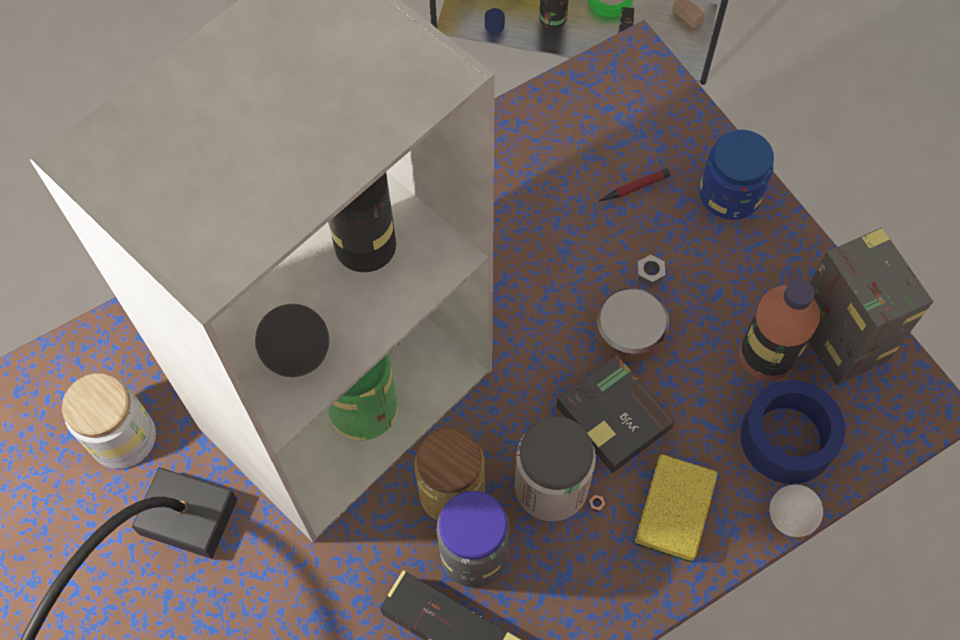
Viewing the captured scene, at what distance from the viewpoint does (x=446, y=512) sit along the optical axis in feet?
4.06

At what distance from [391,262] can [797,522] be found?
1.723 ft

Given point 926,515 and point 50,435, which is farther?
point 926,515

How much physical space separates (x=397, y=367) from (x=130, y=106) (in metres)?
0.59

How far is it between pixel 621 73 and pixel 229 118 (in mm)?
829

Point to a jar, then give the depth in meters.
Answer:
(554,468), 1.259 meters

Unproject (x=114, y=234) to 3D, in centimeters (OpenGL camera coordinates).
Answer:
(-25.8, 6.0, -86.1)

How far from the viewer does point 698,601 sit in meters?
1.33

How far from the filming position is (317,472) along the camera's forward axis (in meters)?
1.38

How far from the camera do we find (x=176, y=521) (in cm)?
132.8

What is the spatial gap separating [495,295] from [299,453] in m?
0.30

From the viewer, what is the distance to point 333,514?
1.36 meters

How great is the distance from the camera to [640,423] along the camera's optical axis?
1.38 metres

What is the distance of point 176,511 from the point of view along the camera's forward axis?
132.8cm

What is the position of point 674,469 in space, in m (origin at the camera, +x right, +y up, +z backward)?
(0.217, -0.167, -1.364)

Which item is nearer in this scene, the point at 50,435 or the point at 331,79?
the point at 331,79

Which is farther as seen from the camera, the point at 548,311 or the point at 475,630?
the point at 548,311

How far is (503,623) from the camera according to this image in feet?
4.32
